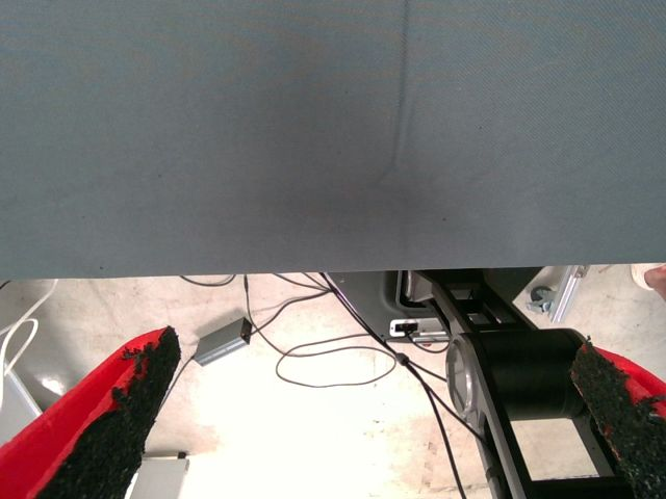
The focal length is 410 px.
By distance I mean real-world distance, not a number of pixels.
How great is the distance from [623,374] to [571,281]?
4.517 feet

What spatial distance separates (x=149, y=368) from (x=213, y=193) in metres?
0.152

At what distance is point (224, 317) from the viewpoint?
4.491 ft

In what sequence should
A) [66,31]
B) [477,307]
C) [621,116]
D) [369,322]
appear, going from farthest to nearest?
[369,322] → [477,307] → [621,116] → [66,31]

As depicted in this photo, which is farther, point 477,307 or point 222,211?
point 477,307

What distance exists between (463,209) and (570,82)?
0.081 metres

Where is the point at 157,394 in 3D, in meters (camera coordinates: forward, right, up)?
(0.085, -0.038, -0.029)

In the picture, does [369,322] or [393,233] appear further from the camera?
[369,322]

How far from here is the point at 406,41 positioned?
0.184 m

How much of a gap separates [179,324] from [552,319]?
1.264m

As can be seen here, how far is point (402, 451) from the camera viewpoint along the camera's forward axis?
1800 millimetres

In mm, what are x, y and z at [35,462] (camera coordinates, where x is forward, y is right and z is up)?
(61, -46, -31)

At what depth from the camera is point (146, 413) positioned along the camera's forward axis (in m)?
0.080

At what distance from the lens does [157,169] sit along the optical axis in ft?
0.690

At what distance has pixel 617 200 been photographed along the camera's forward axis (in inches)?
9.30

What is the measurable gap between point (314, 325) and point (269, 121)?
120.4 cm

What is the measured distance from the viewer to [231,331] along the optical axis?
4.461 feet

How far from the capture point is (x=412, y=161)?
0.216 meters

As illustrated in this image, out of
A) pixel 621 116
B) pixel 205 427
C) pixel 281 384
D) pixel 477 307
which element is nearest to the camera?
pixel 621 116

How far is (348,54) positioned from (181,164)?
10.0 centimetres

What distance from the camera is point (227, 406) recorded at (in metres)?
1.588

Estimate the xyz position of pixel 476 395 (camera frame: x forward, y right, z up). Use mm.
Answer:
(522, 175, -181)

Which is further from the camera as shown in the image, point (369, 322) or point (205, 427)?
point (205, 427)
